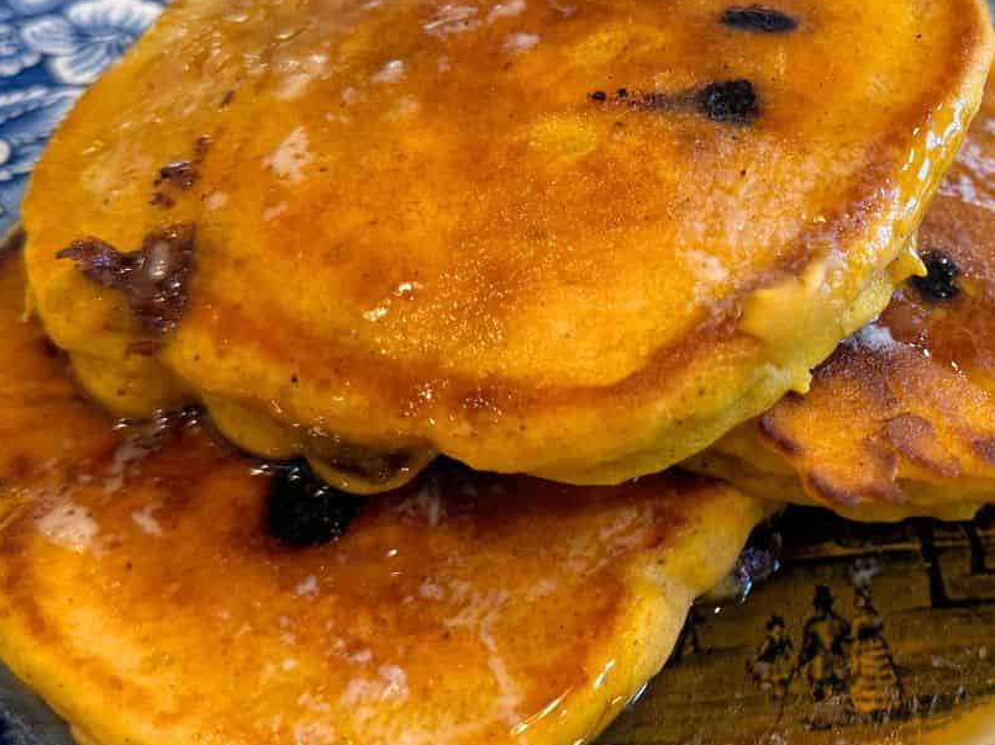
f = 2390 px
[INFO] point-to-point distance the spot at (324, 491)–the golden brown pancake at (514, 159): 48 mm
[INFO] distance camera to the spot at (324, 491): 300 mm
[INFO] range to the golden brown pancake at (514, 159): 298 mm
[INFO] distance from the stack of pancakes at (521, 313) to the spot at (208, 622): 54 mm
